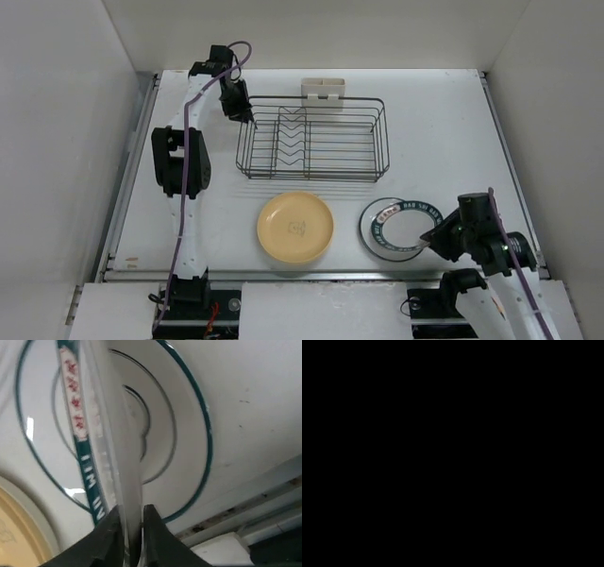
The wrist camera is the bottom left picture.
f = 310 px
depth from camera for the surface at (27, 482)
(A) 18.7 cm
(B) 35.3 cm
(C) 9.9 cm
(B) 35.3 cm
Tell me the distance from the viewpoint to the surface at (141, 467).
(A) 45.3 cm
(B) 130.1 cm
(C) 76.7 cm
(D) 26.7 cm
(D) 26.7 cm
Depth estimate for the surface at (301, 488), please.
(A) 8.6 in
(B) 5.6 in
(A) 8.6 in
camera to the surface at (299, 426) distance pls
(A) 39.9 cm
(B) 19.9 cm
(B) 19.9 cm
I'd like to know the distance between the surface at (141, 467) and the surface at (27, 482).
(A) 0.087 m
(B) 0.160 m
(B) 0.160 m
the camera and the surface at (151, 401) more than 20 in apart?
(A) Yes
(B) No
(B) No
